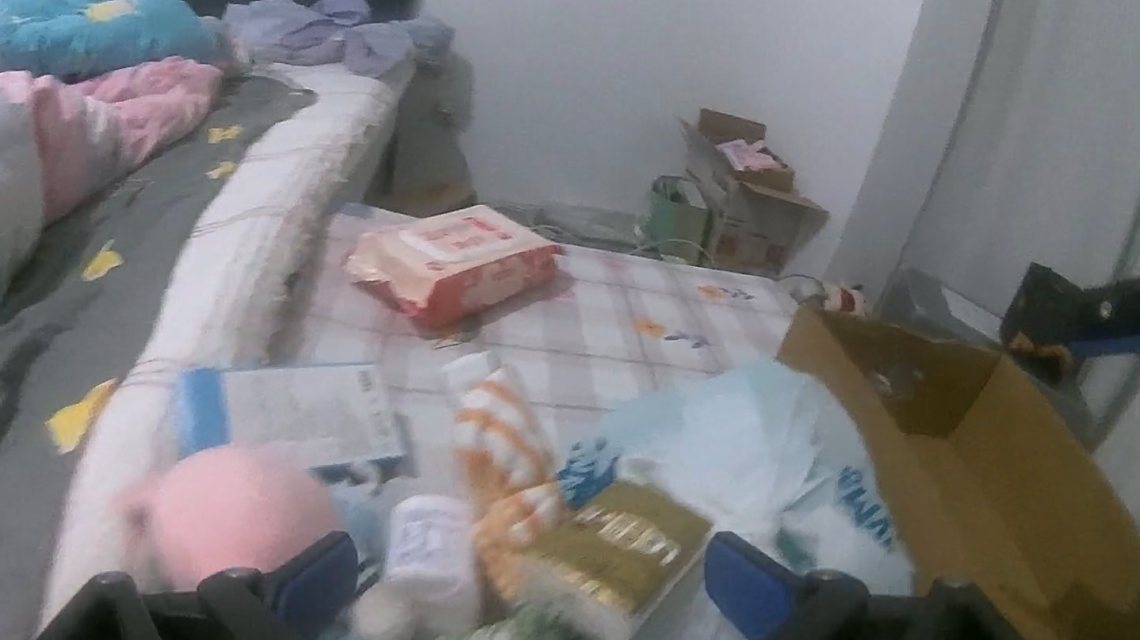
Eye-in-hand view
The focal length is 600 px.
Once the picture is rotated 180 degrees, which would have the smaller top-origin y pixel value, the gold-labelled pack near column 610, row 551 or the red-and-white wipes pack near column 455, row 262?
the gold-labelled pack
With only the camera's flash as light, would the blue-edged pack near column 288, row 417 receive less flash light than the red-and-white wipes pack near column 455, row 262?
no
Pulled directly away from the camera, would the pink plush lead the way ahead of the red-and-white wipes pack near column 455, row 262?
no
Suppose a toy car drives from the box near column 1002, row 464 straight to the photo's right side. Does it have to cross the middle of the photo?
no
